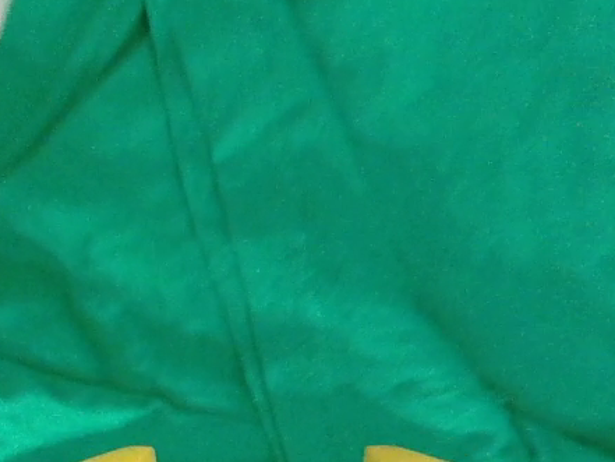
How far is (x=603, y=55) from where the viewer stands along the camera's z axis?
0.584 ft

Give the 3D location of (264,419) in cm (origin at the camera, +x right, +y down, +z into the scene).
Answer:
(-1.4, 6.0, 17.1)

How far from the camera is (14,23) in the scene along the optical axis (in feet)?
0.483

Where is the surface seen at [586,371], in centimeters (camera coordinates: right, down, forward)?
(9.4, 4.8, 19.1)

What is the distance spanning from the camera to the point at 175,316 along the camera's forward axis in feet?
0.536

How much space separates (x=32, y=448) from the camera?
15.8 cm

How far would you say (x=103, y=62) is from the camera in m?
0.152

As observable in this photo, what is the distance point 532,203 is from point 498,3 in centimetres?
6.0

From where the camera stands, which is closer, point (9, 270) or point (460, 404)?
point (9, 270)

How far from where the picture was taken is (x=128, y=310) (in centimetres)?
16.1

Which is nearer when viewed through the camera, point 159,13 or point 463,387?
point 159,13

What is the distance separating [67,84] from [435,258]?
12.1 cm

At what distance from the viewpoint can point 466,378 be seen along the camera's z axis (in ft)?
0.596

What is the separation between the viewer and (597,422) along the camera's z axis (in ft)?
0.639

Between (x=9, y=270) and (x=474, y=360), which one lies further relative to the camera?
(x=474, y=360)

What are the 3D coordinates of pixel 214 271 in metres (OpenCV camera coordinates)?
(-0.028, 0.012, 0.164)

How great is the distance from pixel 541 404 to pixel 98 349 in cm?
14.8

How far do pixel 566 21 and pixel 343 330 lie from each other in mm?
114

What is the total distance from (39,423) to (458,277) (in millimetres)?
138

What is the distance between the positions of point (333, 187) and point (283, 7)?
0.172 ft

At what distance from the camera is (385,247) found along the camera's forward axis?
0.172 meters
